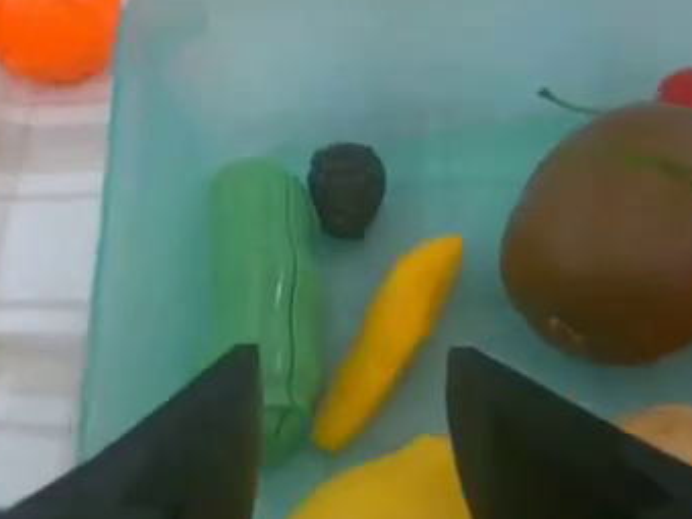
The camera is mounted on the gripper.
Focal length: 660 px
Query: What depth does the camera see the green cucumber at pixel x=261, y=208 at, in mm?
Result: 178 mm.
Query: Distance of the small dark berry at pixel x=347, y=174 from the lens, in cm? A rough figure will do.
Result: 18 cm.
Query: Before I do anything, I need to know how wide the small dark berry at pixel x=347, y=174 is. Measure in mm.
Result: 21 mm.
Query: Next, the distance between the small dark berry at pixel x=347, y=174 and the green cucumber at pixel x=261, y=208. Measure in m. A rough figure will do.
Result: 0.03 m.
